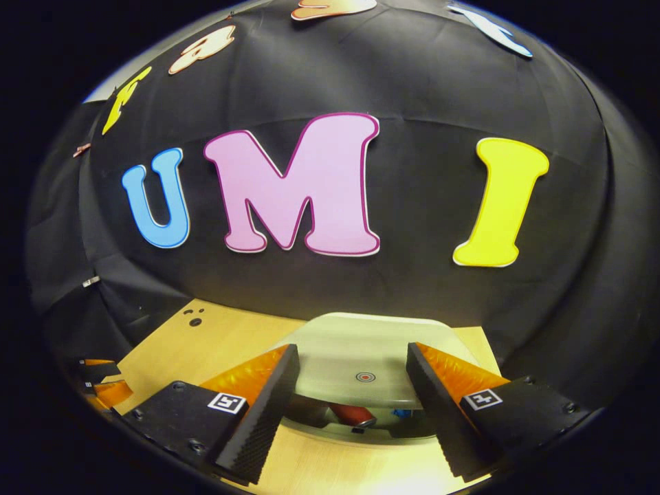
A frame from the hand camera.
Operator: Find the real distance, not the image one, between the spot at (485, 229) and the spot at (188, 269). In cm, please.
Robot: Looks like 77.1 cm.
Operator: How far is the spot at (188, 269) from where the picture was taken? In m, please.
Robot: It's 0.584 m away.
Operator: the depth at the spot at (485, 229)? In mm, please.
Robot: Somewhere near 319 mm.
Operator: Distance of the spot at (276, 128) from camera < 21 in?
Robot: yes
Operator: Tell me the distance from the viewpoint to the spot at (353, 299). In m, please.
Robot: The spot at (353, 299) sits about 0.498 m away.
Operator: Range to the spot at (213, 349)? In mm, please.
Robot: Close to 520 mm.
